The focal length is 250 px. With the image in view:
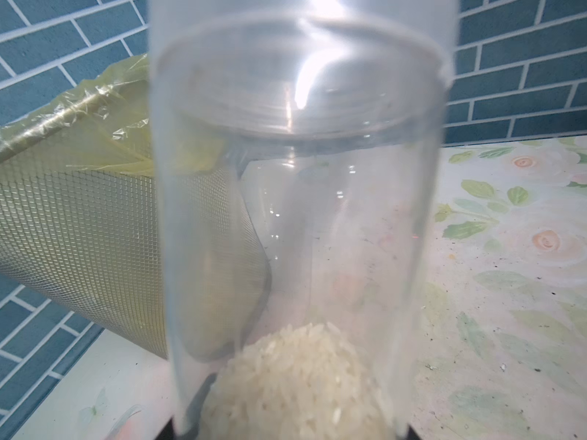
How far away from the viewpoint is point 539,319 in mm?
242

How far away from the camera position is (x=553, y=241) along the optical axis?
0.969 ft

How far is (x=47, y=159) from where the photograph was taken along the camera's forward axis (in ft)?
0.485

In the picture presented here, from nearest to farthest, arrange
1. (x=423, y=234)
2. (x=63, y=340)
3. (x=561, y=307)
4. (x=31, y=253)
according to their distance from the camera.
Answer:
(x=31, y=253) < (x=561, y=307) < (x=423, y=234) < (x=63, y=340)

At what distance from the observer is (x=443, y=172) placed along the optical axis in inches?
17.01

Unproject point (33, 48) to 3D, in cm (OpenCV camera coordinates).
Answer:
(-39.4, -24.3, 37.8)

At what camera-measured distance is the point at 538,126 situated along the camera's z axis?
46.8cm

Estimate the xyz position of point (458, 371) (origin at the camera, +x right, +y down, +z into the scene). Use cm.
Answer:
(15.5, 13.4, 22.9)

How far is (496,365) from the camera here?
0.737ft

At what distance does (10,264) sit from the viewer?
0.186 metres

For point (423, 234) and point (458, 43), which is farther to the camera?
point (458, 43)

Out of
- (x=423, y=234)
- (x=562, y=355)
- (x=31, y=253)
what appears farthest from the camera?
(x=423, y=234)

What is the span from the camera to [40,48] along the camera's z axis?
0.384 meters

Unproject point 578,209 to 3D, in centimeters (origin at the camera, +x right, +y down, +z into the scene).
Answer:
(34.8, -1.1, 31.6)

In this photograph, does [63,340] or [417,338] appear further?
[63,340]

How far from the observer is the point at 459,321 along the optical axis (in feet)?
0.856

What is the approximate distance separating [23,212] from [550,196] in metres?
0.551

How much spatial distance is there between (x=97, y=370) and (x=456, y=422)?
18.92 inches

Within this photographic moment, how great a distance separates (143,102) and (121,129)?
2.2 cm

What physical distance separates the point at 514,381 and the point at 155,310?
342 millimetres

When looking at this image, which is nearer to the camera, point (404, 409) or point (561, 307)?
point (404, 409)

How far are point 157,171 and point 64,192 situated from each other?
58 mm

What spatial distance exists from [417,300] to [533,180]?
25.3 cm
